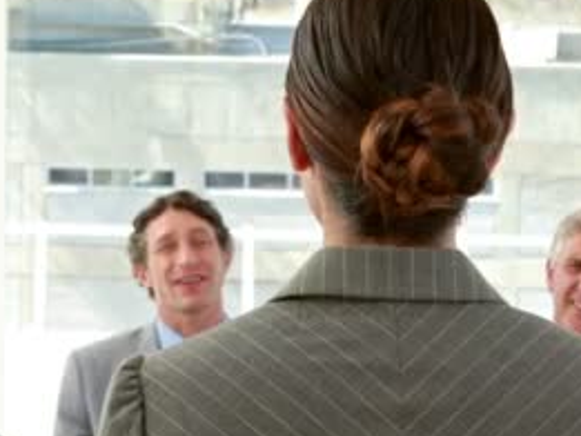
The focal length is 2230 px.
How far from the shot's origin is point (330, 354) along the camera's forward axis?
121 centimetres

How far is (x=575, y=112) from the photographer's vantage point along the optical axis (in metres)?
7.46

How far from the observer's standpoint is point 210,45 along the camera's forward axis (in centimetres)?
754

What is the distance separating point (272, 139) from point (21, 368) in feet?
3.81

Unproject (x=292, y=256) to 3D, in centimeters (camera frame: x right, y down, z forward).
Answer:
(1, 13, 761)

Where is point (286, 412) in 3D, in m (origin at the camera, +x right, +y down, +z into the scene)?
(0.00, 0.10, 1.20)

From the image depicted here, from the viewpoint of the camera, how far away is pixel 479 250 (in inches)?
297

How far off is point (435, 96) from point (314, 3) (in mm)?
100

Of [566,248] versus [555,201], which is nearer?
[566,248]

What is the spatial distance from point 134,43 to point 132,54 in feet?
0.13

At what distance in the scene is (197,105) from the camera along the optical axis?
7.56 meters

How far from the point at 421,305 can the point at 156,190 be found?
641 centimetres

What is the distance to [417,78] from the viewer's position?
1175mm

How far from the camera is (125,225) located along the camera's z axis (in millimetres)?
7623

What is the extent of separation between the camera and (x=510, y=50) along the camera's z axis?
7525mm

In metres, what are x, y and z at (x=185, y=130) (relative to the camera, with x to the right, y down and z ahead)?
(-0.36, -0.30, 7.59)

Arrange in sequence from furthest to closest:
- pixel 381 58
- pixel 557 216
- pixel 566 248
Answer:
pixel 557 216
pixel 566 248
pixel 381 58

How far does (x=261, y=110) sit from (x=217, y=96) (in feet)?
0.52

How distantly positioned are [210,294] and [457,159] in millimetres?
3175

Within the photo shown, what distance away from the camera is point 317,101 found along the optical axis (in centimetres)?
119

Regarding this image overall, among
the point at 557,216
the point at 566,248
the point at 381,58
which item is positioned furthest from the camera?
the point at 557,216

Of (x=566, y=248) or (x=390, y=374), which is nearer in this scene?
(x=390, y=374)

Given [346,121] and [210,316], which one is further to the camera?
[210,316]
